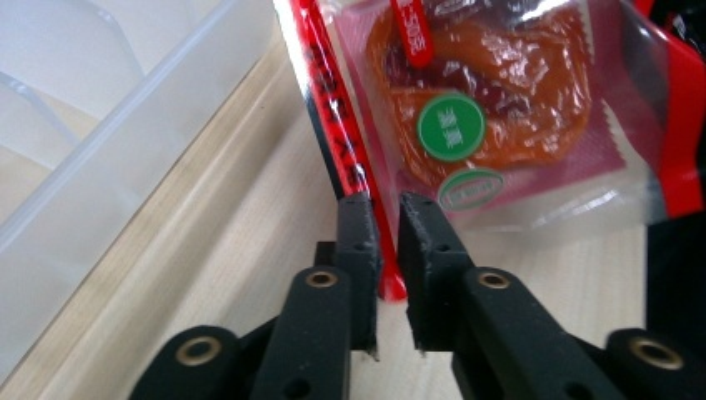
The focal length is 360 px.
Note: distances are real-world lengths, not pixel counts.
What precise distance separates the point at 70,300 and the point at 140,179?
4.6cm

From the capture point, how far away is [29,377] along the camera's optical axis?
0.106m

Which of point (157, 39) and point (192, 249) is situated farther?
point (157, 39)

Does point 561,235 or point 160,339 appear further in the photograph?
point 561,235

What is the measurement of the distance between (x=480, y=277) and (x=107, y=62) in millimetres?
171

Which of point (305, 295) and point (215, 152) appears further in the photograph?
point (215, 152)

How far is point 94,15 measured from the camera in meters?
0.162

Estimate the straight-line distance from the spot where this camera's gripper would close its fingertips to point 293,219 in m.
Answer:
0.042

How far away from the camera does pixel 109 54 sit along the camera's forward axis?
15.5 centimetres

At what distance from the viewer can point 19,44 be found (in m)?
0.148

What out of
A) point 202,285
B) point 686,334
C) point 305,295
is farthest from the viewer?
point 686,334

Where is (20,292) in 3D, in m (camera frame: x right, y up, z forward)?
(-0.078, -0.022, 0.084)

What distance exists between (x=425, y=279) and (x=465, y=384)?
0.021 meters

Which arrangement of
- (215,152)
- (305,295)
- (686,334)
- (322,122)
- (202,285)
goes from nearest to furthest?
(305,295) < (322,122) < (202,285) < (215,152) < (686,334)

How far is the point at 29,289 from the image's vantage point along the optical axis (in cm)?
8.7

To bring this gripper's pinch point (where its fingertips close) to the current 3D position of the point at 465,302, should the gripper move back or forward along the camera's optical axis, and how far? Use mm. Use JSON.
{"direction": "back", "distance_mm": 44}

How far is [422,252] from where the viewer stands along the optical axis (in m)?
0.077

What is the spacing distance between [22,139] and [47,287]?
0.240ft

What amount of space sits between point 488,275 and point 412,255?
1.8cm

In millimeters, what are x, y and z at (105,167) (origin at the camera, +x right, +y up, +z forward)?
(-63, 8, 92)

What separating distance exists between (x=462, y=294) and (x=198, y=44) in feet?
0.319

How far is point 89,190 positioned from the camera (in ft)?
0.296

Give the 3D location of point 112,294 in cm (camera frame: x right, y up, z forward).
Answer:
(-8.0, -3.1, 11.9)

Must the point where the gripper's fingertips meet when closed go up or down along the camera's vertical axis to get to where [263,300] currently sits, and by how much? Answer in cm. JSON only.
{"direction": "down", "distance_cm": 2.8}

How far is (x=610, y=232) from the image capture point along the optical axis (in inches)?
6.36

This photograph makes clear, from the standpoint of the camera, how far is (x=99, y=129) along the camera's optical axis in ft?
0.278

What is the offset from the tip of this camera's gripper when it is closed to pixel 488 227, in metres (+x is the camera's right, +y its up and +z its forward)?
(0.047, -0.004, 0.038)
